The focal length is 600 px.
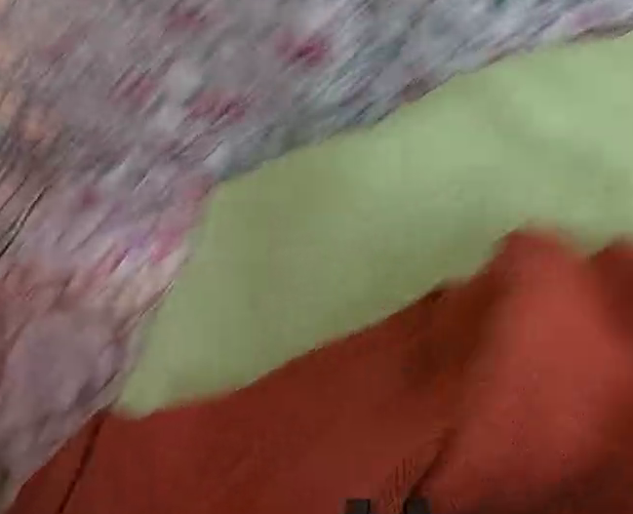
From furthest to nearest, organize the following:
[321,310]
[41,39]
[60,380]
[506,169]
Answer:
1. [60,380]
2. [41,39]
3. [321,310]
4. [506,169]

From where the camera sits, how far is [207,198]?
0.598 meters

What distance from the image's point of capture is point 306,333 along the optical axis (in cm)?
38.1

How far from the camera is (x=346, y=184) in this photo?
42.5 centimetres

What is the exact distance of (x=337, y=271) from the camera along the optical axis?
387 mm

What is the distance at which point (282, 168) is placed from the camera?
508mm

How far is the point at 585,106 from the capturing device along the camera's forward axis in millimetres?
291

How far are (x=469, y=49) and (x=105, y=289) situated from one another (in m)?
0.486

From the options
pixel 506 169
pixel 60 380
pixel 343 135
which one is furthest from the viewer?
pixel 60 380

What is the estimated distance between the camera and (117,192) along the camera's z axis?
2.214 feet

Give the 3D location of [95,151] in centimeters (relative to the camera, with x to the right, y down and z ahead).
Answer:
(-24.4, -12.2, 63.0)

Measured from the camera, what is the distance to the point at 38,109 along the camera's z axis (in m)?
0.622

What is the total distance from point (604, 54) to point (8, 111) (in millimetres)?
637

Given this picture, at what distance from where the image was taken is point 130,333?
619 mm

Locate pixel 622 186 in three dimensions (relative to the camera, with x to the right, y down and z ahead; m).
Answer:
(0.141, -0.037, 0.255)

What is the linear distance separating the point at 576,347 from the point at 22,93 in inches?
24.85

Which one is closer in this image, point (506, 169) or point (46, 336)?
point (506, 169)

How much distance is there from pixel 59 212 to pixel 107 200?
0.209ft

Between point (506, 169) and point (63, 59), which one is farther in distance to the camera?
point (63, 59)

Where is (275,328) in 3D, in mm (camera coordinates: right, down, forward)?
(-28, 48, 409)

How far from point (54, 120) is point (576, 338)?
60.0 centimetres

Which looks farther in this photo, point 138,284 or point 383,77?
point 138,284

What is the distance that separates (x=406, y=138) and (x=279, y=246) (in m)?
0.128
